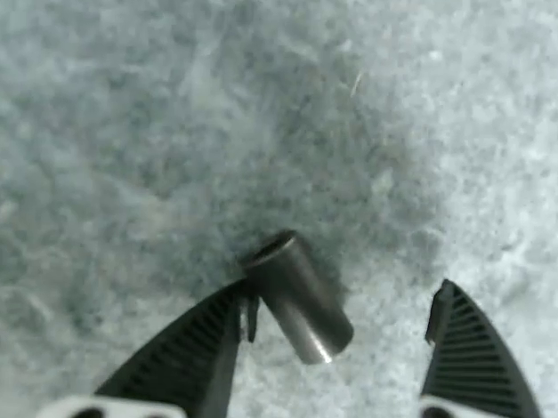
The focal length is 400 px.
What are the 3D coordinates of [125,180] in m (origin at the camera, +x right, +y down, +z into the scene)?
(-0.038, -0.007, 0.101)

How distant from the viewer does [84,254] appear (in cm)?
10.2

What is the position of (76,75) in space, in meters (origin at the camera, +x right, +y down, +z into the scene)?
(-0.048, -0.032, 0.097)

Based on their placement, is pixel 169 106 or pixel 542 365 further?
pixel 542 365

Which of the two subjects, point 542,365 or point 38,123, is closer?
point 38,123

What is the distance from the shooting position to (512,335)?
0.401ft

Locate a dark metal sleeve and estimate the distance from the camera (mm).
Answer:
(300,297), 102 mm

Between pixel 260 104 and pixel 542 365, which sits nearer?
pixel 260 104

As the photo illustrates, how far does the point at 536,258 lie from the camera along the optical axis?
12.0 cm

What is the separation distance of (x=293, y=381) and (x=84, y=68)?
9.8cm

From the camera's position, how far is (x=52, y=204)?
3.92 inches

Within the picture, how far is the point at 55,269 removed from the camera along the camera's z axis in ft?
0.333

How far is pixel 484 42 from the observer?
4.36 inches

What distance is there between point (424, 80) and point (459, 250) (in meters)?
0.049

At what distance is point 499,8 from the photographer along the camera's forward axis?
11.0 centimetres

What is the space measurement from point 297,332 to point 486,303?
6.0 cm

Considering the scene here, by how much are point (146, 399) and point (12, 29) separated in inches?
3.46

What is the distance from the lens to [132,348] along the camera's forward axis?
0.349 ft
